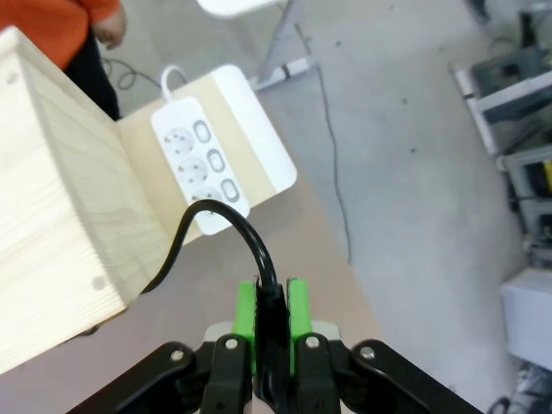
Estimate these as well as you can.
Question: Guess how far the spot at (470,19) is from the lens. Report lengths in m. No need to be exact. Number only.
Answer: 1.7

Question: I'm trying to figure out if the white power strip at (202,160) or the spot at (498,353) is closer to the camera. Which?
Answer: white power strip at (202,160)

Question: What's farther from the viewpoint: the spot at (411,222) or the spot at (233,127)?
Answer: spot at (411,222)

